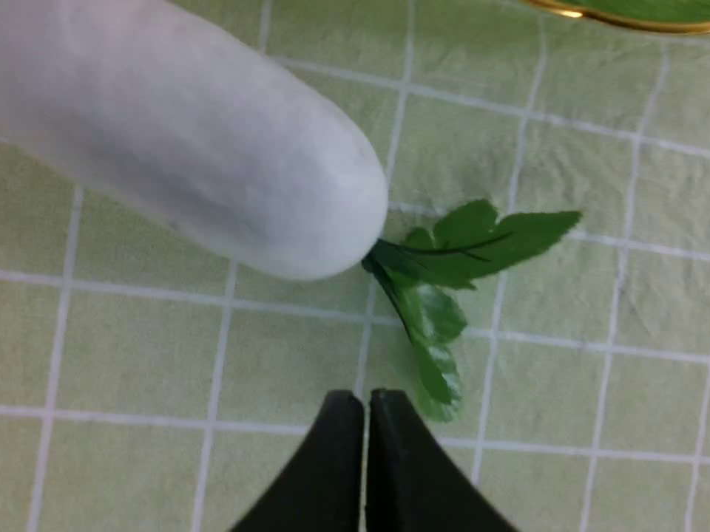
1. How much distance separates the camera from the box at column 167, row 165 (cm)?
I can't spot any box.
2. Locate the white radish with one point.
column 159, row 140
3. Distance, the spot at pixel column 8, row 338 to the spot at pixel column 323, row 315 (cm)?
A straight line from the spot at pixel column 8, row 338 to the spot at pixel column 323, row 315 would be 9.5 centimetres long.
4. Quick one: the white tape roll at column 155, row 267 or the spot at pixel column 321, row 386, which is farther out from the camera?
I can't tell, because I don't see any white tape roll.
5. Judge whether the spot at pixel column 210, row 188 lies more than 40 centimetres away from the camera. Reply YES or NO.
NO
